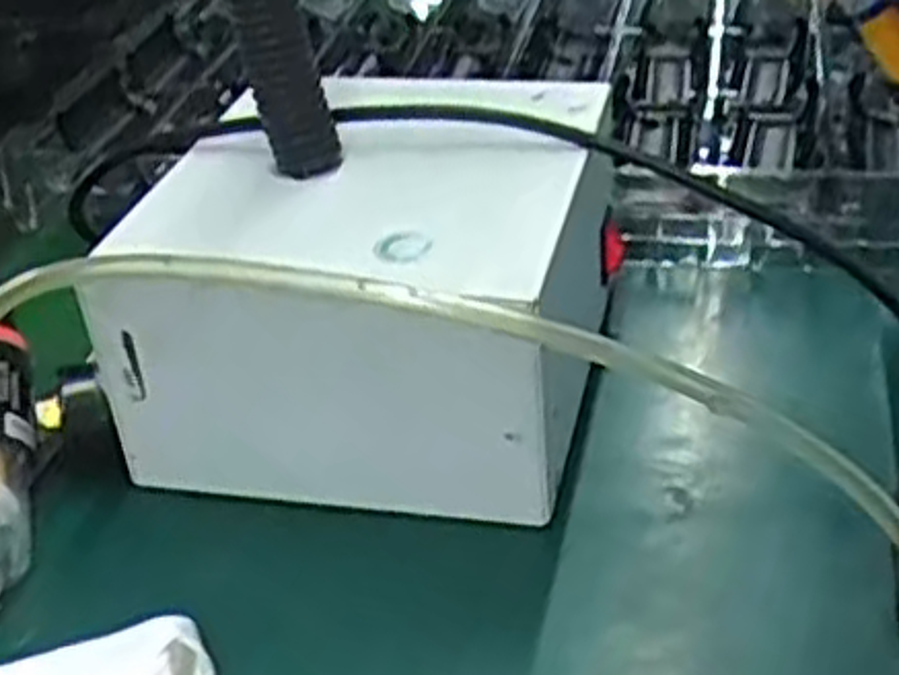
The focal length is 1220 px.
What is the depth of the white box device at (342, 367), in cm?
50.9
